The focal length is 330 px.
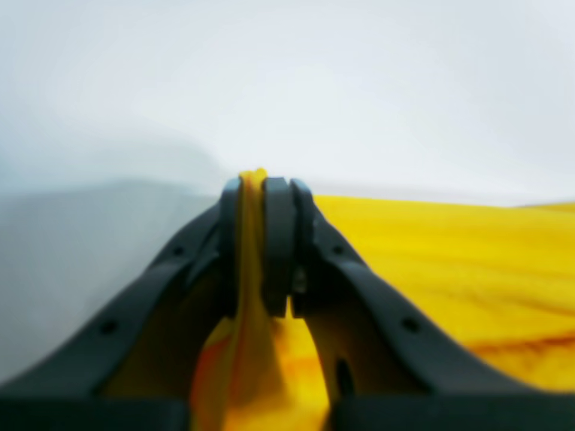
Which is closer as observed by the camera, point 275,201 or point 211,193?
point 275,201

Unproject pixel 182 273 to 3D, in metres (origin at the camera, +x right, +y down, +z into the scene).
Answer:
(-0.025, 0.014, 0.075)

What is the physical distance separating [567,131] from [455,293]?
0.375ft

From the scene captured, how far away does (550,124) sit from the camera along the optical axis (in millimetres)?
181

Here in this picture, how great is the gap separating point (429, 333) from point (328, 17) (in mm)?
156

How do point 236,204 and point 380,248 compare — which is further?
point 380,248

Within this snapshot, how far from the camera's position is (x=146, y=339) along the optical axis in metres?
0.060

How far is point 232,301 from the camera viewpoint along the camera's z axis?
0.099 metres

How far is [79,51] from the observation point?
0.135m

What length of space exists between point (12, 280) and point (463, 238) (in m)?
0.197

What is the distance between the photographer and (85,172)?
5.31 inches

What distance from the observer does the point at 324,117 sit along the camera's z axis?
157 mm

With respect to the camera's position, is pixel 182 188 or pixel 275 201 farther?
pixel 182 188

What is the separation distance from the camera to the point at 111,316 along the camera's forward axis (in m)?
0.061

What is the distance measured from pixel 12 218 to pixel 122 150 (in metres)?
0.054

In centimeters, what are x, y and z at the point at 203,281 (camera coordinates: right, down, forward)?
(-2.2, 1.7, 8.2)

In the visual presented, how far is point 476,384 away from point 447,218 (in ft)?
0.360

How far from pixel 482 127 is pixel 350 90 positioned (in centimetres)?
7.2

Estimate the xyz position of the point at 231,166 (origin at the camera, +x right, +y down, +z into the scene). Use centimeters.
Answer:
(-2.6, -2.2, 14.7)

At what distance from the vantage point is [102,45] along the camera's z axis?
13.8cm

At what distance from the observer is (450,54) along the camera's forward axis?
172mm
